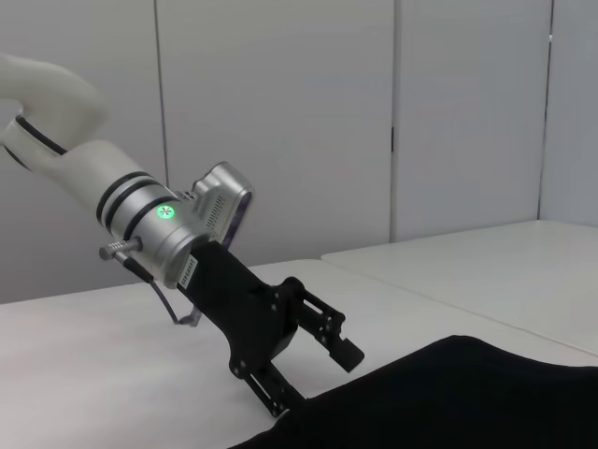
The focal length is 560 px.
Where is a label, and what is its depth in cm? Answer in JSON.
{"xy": [192, 262], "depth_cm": 43.6}
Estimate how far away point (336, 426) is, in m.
0.411
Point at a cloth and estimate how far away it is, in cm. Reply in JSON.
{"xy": [458, 393], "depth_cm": 46.1}
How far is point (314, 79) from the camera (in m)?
0.959
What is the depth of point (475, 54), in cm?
109.0
